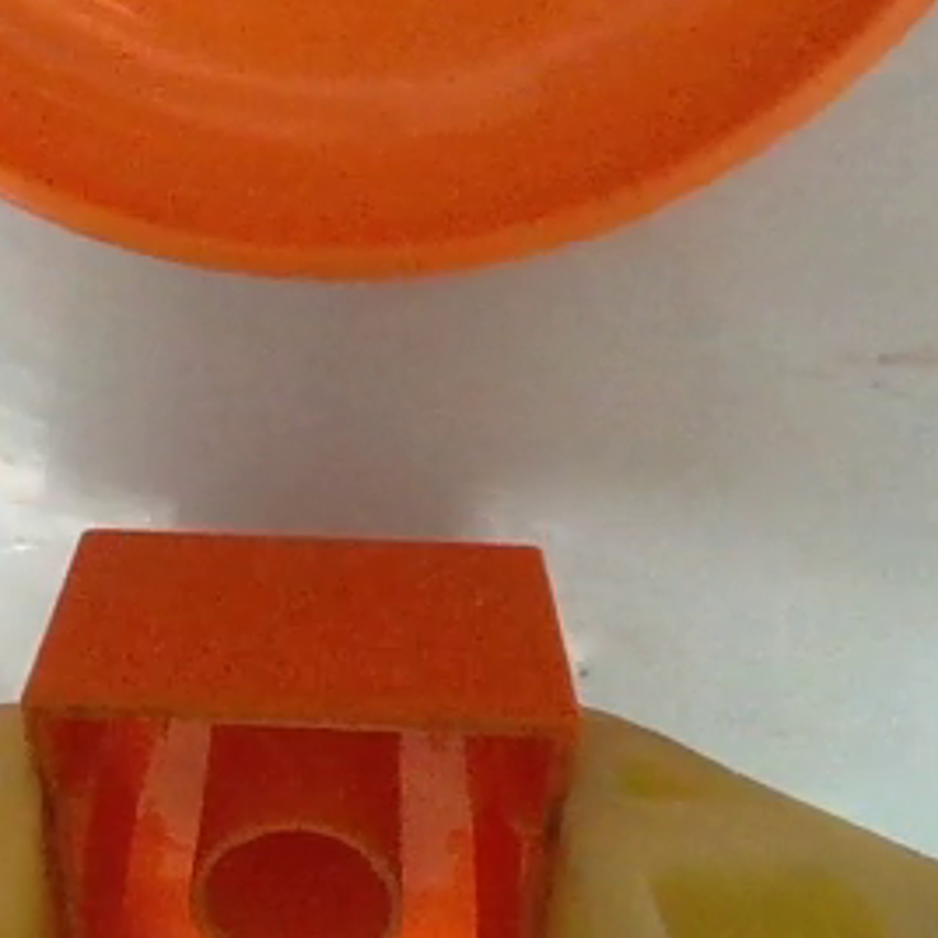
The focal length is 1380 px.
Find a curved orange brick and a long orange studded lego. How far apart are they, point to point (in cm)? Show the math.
Curved orange brick: at (225, 15), depth ≈ 9.6 cm
Long orange studded lego: at (302, 743), depth ≈ 8.8 cm
Offset in the image plane ≈ 4.8 cm
Depth offset = 9.6 − 8.8 = 0.8 cm
Straight-line distance = √(offset in the image plane² + depth offset²) = √(4.8² + 0.8²) = 4.9 cm
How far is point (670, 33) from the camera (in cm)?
9.2
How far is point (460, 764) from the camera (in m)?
0.091
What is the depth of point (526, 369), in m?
0.113
